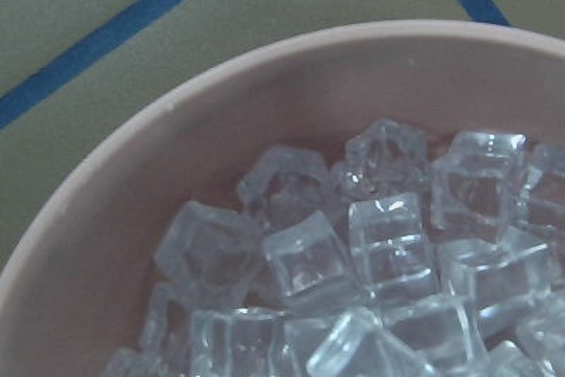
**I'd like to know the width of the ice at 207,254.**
Around 28 millimetres, I'd say.

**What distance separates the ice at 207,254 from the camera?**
The camera is 190 millimetres from the ice at 207,254.

